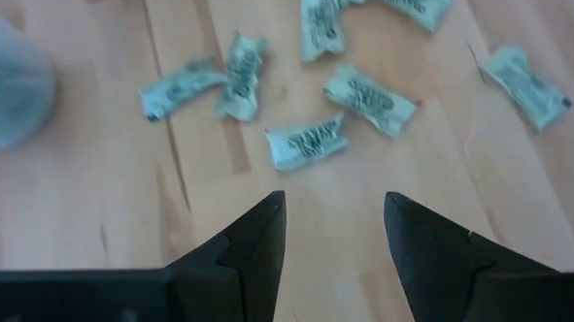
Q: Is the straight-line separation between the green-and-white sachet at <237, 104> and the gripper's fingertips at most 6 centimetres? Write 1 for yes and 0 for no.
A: 0
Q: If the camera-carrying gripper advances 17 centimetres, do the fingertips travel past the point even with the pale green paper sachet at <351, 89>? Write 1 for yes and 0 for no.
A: 1
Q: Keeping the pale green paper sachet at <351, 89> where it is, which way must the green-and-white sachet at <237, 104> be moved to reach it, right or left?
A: Right.
